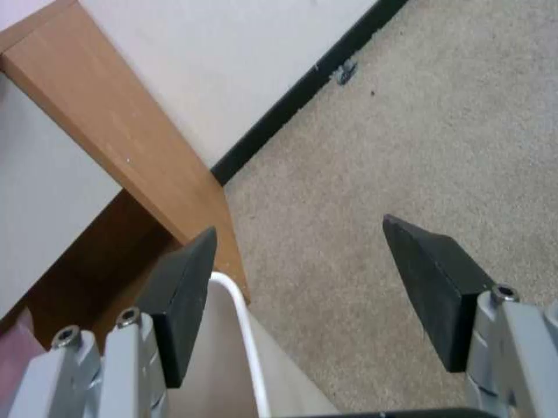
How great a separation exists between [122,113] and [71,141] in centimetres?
13.4

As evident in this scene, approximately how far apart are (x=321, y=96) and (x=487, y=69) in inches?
14.47

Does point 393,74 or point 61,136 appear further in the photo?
point 393,74

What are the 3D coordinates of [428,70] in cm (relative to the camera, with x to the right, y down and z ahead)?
(31.9, -22.2, 59.9)

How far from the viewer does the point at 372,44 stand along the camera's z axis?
2.448 ft

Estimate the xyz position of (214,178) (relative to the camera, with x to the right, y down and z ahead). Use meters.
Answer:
(-0.175, -0.063, 0.771)

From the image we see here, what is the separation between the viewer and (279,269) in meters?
0.562

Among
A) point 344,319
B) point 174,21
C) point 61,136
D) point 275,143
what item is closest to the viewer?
point 61,136

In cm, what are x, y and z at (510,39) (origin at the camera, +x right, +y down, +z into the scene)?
(43.3, -23.9, 52.5)

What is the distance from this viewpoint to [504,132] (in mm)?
449

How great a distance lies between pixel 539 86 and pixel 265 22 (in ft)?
1.739

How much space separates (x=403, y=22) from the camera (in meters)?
0.717

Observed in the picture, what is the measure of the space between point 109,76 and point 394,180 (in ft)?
1.704

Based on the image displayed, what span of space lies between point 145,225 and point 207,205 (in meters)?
0.260

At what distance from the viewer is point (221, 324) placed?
0.219 meters

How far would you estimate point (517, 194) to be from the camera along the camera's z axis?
0.397m

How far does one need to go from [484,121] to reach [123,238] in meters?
0.829

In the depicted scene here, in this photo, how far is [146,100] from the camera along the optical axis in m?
0.590

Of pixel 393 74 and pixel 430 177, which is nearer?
pixel 430 177

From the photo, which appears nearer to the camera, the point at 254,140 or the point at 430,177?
the point at 430,177

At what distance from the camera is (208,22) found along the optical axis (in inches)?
24.43

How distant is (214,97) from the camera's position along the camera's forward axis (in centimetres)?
69.4

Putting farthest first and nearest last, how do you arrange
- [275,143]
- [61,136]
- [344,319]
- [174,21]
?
[275,143]
[174,21]
[344,319]
[61,136]
